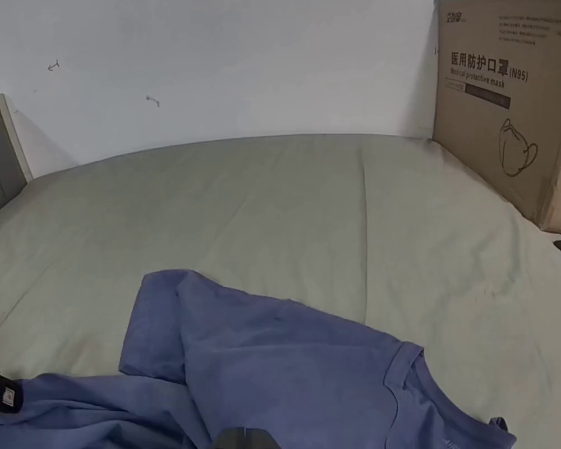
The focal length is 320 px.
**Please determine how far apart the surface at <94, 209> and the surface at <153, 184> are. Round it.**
roughly 15 cm

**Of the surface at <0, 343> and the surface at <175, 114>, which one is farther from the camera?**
I think the surface at <175, 114>.

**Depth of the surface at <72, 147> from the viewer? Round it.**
Somewhere near 100 cm.

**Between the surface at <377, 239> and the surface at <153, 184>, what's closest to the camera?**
The surface at <377, 239> is closer to the camera.

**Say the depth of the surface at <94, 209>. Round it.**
That's 62 cm.

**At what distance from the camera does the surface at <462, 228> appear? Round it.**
Approximately 49 cm.

